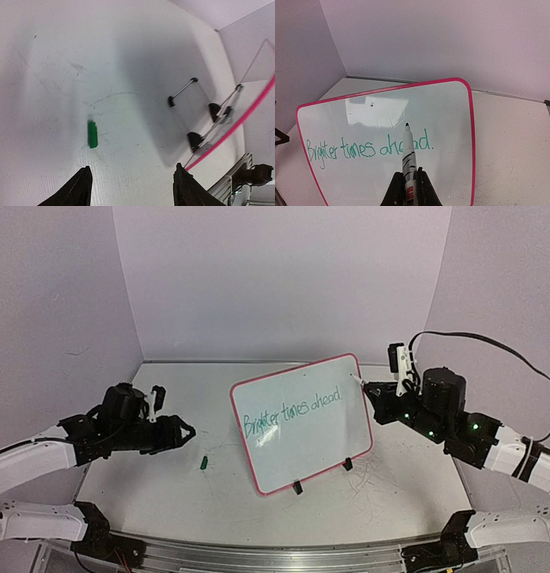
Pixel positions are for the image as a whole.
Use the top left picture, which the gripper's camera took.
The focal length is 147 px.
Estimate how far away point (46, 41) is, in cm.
21.7
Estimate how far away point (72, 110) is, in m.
0.221
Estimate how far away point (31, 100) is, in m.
0.187
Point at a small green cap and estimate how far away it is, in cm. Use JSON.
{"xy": [92, 134], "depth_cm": 22.2}
